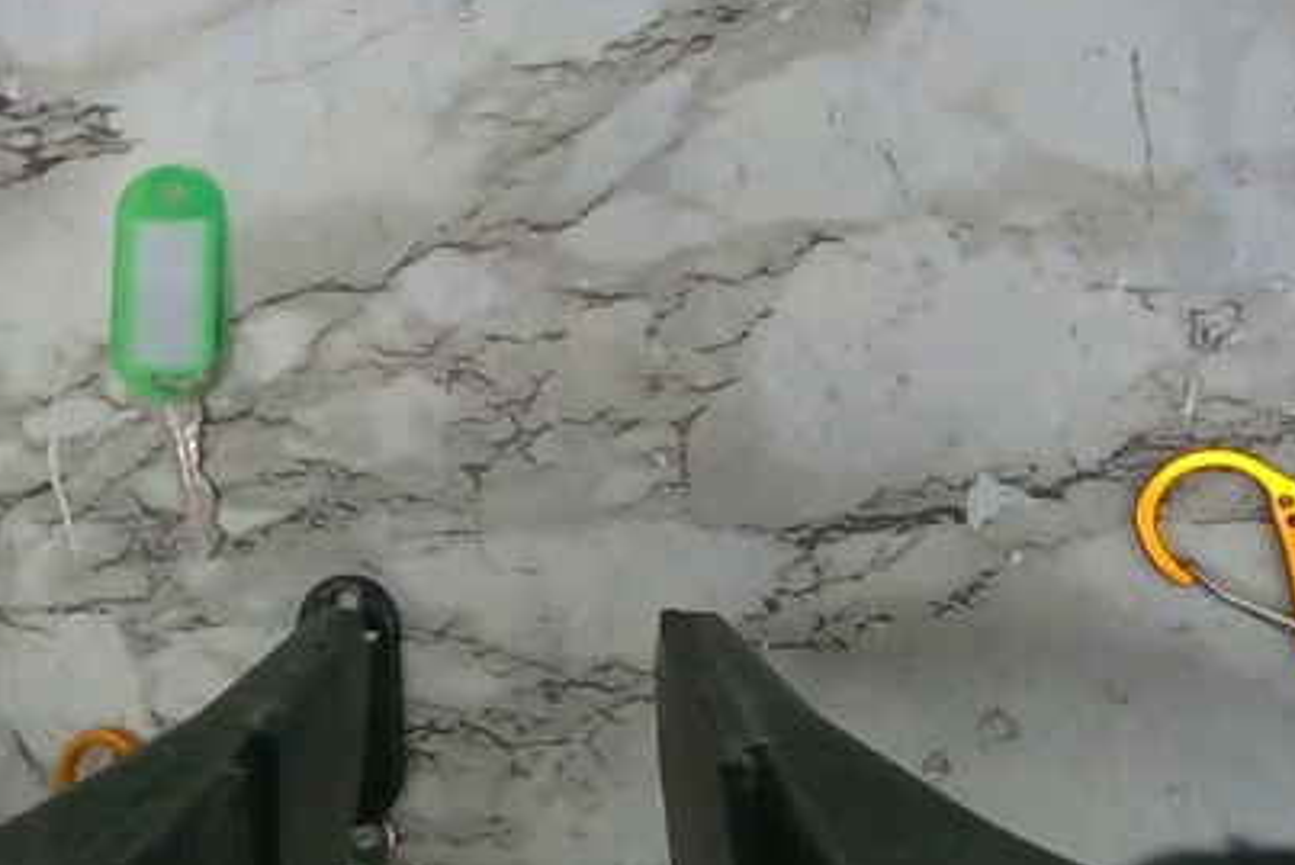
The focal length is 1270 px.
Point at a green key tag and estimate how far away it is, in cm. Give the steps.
Location: (171, 213)
Edges: (164, 400), (173, 166)
Size in the image = √((173 - 164)² + (400 - 166)²) = 234 px
Physical size ≈ 4.9 cm
Distance from the camera = focal length × physical size / size in the image = 1270 × 4.9 / 234 = 26.6 cm
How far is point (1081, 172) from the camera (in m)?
0.201
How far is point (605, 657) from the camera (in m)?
0.232
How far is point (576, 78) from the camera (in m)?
0.231
